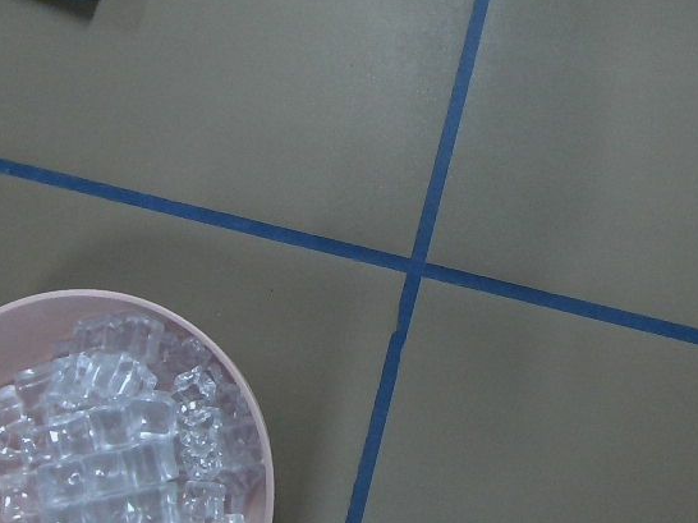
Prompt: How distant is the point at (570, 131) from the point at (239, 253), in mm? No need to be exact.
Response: 240 millimetres.

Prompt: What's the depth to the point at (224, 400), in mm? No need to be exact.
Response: 339 millimetres.

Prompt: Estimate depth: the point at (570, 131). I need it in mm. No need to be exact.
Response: 397 millimetres.

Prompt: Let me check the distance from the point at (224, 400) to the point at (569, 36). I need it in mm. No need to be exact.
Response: 331 millimetres.

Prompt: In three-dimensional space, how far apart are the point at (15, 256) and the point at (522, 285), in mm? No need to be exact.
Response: 343 millimetres.

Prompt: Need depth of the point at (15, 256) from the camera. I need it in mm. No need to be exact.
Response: 410 millimetres.

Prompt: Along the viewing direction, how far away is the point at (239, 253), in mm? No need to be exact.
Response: 401 millimetres.

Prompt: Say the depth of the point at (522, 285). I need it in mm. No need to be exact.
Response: 389 millimetres.

